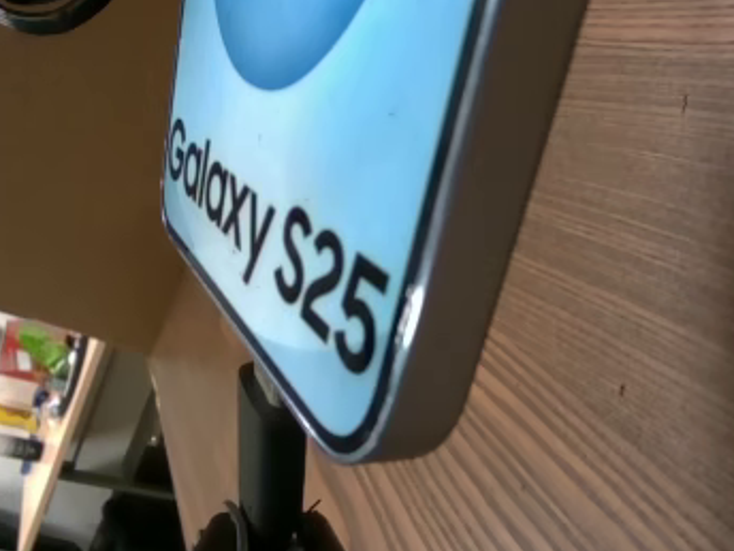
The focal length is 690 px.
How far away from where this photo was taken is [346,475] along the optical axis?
35.9 cm

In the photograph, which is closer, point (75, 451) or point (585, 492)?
point (585, 492)

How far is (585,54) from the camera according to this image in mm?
304

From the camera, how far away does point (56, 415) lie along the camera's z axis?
5.998 ft

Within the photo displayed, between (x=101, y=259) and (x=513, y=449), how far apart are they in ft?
1.963

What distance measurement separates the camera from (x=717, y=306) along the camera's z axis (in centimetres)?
21.6

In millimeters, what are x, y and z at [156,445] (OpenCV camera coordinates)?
(-642, 518, 2037)

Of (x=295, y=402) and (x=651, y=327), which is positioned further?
(x=651, y=327)

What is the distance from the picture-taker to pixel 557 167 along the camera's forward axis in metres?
0.294

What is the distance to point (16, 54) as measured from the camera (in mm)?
649

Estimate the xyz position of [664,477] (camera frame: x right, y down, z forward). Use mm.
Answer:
(85, 59, 212)

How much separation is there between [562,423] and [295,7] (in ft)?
0.702

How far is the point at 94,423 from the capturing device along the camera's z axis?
6.455 ft

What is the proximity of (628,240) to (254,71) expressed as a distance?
0.673 ft

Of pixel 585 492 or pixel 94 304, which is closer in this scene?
pixel 585 492

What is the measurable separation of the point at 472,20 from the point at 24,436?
7.169 feet

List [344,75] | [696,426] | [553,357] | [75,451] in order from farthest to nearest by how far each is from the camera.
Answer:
[75,451] > [553,357] > [696,426] > [344,75]

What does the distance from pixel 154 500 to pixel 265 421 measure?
84.46 inches

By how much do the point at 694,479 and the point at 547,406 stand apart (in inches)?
2.41

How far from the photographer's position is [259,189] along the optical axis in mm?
70

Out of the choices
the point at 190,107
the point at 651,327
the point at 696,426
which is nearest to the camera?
the point at 190,107

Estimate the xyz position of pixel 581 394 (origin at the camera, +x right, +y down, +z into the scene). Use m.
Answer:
(0.072, 0.041, 0.248)

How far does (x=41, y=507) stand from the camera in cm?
181.2
